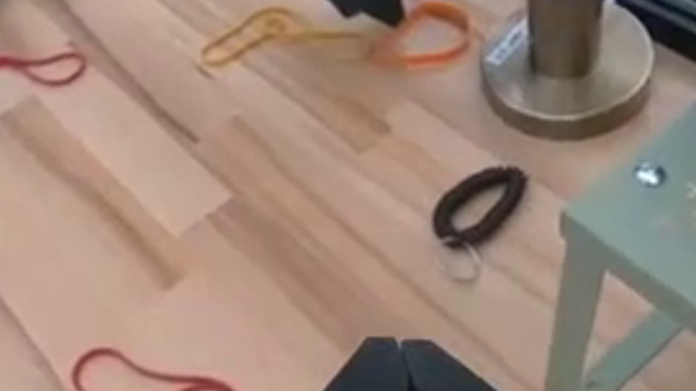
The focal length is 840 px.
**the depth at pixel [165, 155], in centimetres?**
51

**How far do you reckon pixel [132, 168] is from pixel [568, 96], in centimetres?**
26

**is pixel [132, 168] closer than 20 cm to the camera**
no

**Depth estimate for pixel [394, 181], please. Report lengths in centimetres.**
47

